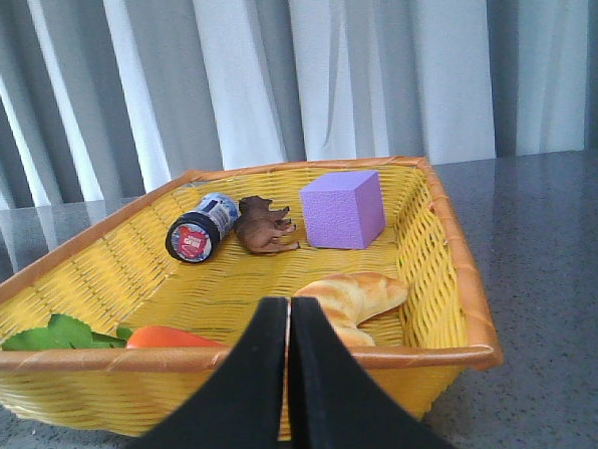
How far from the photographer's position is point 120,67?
2.440 feet

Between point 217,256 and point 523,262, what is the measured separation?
10.97 inches

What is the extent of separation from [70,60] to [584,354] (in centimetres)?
75.5

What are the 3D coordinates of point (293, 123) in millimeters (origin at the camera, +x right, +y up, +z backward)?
(-9, 162, -783)

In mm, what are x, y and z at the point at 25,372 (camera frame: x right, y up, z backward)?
(-124, -67, -225)

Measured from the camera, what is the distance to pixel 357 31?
0.698 meters

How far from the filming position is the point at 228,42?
718 millimetres

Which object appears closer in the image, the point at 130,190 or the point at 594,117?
the point at 594,117

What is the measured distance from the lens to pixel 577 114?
2.318ft

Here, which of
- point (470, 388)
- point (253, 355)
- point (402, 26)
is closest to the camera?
point (253, 355)

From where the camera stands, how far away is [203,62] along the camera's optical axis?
31.03 inches

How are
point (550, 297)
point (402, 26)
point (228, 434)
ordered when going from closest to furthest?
point (228, 434) < point (550, 297) < point (402, 26)

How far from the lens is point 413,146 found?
784 mm

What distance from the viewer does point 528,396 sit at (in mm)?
276

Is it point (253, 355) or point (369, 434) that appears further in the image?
point (253, 355)

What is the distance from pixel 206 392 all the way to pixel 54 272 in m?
0.316

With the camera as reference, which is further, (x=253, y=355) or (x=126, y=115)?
(x=126, y=115)

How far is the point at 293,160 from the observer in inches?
31.88

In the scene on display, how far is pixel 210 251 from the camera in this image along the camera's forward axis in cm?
46.9

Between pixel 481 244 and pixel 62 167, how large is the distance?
0.686 m

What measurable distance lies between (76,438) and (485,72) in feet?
2.122

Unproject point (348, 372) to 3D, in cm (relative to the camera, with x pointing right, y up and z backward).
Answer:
(0.8, -2.4, -8.1)

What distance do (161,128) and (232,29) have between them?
0.187m
